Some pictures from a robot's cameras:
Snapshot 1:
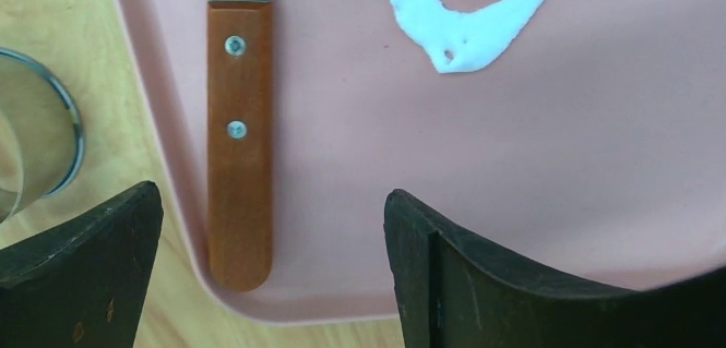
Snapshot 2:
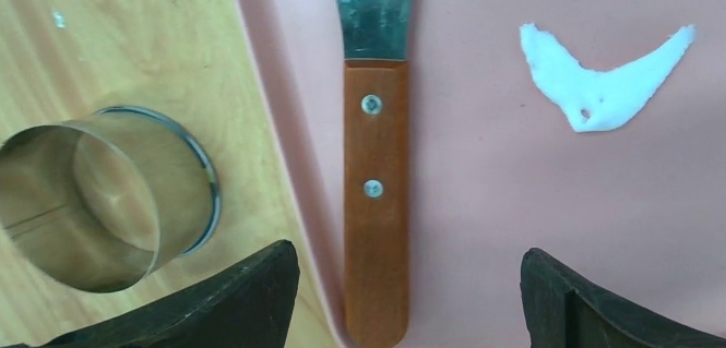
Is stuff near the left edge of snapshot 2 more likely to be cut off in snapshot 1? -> yes
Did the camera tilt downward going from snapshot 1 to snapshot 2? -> no
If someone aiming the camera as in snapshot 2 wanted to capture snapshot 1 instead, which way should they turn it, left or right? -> right
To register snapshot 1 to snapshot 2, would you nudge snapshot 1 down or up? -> down
